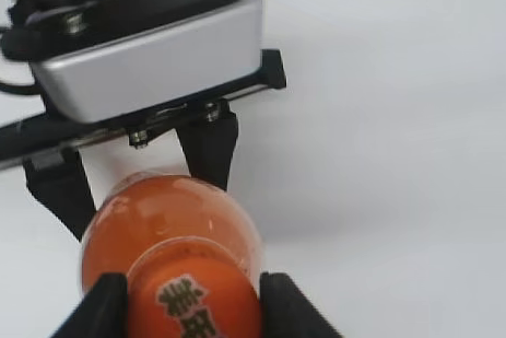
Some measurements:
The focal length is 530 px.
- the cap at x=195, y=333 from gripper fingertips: 13 millimetres.
